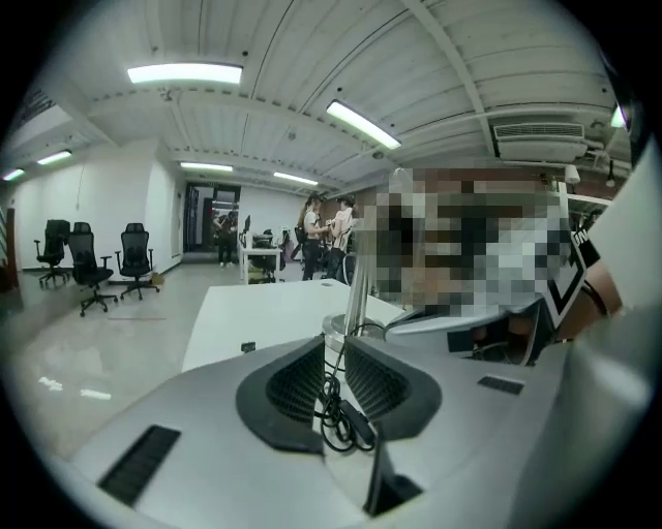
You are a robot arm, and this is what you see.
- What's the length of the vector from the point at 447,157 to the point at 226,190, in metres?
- About 6.038 metres, straight-line.
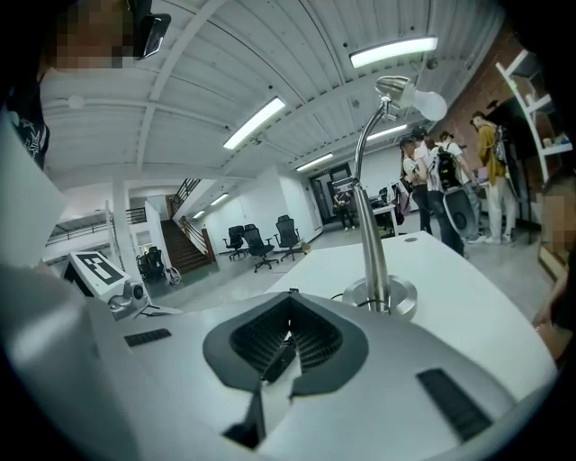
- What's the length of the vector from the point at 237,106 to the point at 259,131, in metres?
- About 0.831 metres, straight-line.
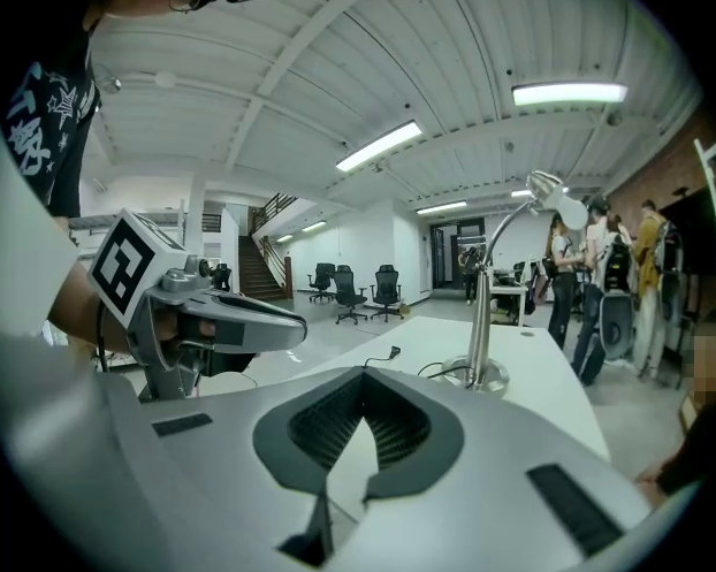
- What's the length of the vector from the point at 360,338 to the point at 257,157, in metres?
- About 3.353 metres, straight-line.
